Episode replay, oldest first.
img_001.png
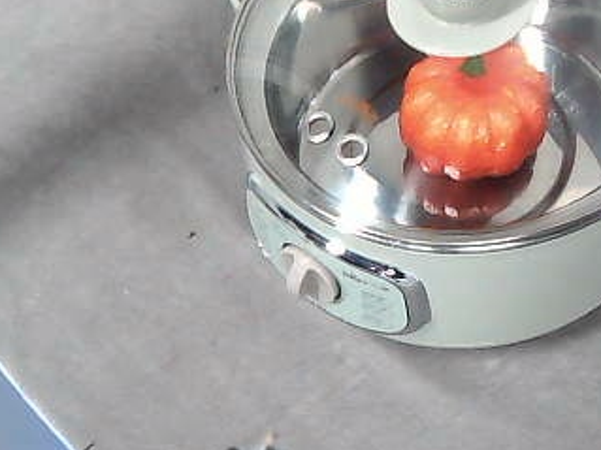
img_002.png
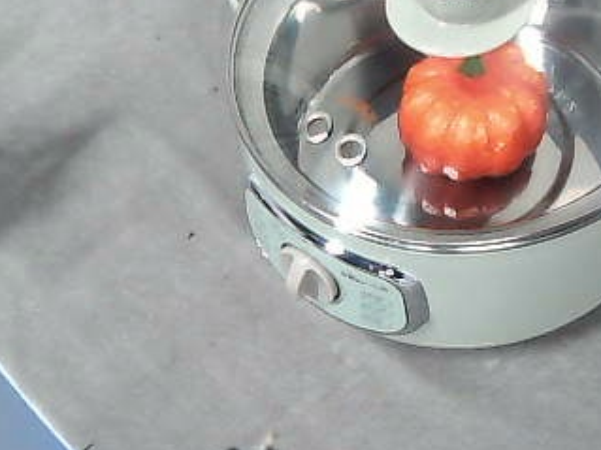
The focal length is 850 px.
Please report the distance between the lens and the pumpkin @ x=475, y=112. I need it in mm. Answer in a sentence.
The depth of the pumpkin @ x=475, y=112 is 470 mm.

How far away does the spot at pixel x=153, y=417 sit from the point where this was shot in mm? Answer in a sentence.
The spot at pixel x=153, y=417 sits 512 mm from the camera.

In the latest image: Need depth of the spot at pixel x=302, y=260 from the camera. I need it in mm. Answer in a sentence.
From the lens, the spot at pixel x=302, y=260 is about 440 mm away.

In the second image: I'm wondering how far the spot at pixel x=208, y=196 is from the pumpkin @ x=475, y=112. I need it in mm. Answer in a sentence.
The distance from the pumpkin @ x=475, y=112 to the spot at pixel x=208, y=196 is 202 mm.

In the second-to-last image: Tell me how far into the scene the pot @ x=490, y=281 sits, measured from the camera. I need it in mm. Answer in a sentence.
The depth of the pot @ x=490, y=281 is 412 mm.

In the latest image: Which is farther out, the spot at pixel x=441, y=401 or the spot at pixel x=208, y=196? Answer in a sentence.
Comparing how far the spot at pixel x=441, y=401 and the spot at pixel x=208, y=196 are from the camera, the farther is the spot at pixel x=208, y=196.

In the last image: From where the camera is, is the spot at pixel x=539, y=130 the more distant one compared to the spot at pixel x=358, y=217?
yes

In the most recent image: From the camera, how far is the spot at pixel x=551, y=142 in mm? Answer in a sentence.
The camera sees the spot at pixel x=551, y=142 at a depth of 532 mm.

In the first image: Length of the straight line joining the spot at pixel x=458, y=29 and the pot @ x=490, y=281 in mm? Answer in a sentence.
The vector from the spot at pixel x=458, y=29 to the pot @ x=490, y=281 has a length of 119 mm.

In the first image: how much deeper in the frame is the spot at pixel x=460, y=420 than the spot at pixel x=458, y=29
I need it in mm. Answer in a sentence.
The depth gap between the spot at pixel x=458, y=29 and the farther spot at pixel x=460, y=420 is 75 mm.

